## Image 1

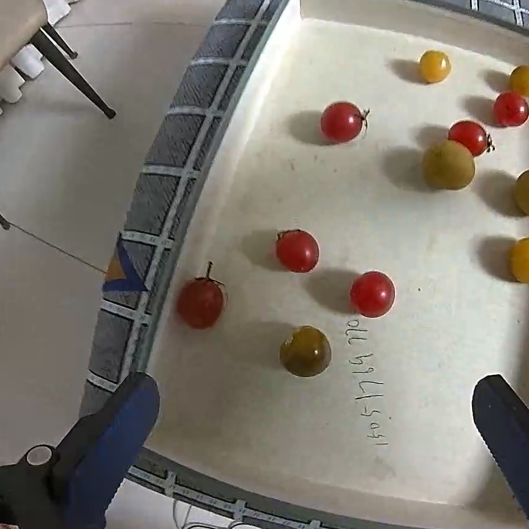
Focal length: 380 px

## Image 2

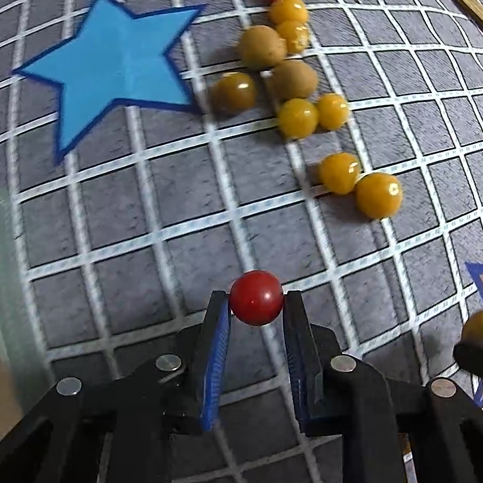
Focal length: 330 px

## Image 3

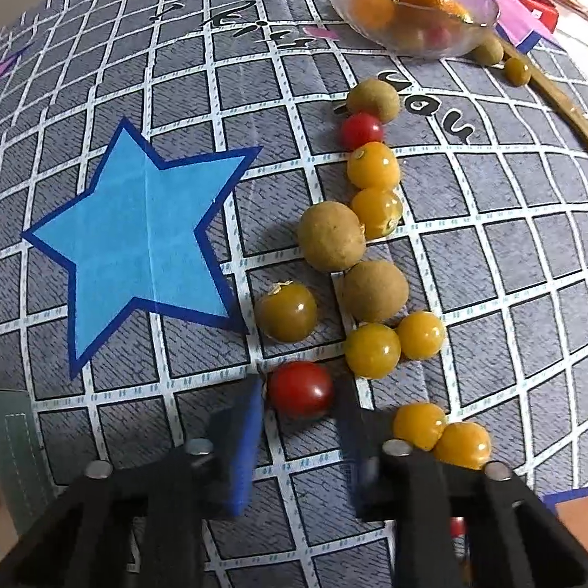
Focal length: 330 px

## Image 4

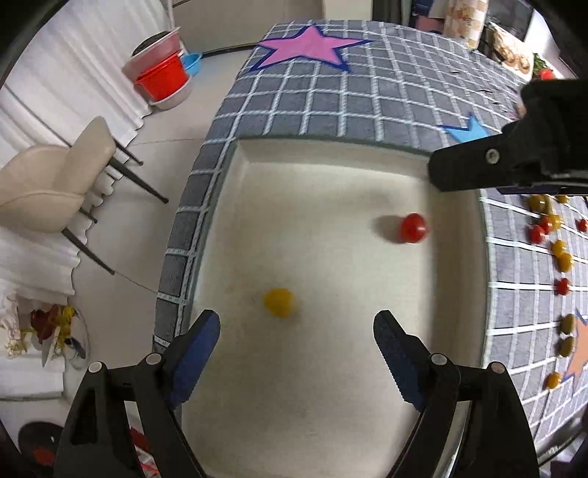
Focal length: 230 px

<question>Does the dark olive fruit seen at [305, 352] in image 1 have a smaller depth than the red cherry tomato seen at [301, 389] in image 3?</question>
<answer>No</answer>
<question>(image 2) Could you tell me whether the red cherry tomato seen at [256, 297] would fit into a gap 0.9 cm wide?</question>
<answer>No</answer>
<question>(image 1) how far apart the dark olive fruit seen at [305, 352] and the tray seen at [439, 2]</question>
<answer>22.3 cm</answer>
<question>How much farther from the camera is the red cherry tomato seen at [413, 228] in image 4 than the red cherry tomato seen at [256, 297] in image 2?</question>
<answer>3.6 cm</answer>
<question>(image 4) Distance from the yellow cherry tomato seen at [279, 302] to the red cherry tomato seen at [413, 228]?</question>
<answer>10.9 cm</answer>
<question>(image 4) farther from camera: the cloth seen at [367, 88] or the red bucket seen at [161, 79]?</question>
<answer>The red bucket</answer>
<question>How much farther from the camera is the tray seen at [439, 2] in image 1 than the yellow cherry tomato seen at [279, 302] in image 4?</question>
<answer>3.5 cm</answer>
